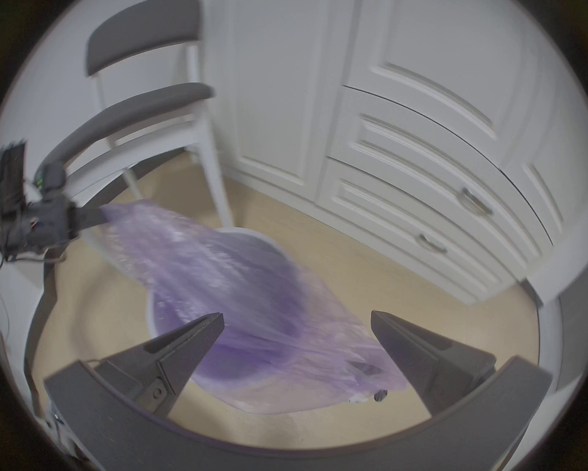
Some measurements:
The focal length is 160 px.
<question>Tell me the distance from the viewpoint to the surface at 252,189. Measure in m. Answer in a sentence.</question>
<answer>That's 0.693 meters.</answer>
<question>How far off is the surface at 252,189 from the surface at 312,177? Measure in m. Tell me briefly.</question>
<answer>About 0.325 meters.</answer>
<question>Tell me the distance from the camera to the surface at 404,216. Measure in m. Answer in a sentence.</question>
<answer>The depth is 0.397 meters.</answer>
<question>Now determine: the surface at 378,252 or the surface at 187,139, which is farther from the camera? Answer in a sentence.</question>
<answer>The surface at 378,252 is further.</answer>
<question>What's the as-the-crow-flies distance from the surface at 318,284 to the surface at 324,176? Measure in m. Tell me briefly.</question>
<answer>~0.324 meters</answer>
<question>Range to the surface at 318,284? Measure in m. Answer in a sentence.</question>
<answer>That's 0.461 meters.</answer>
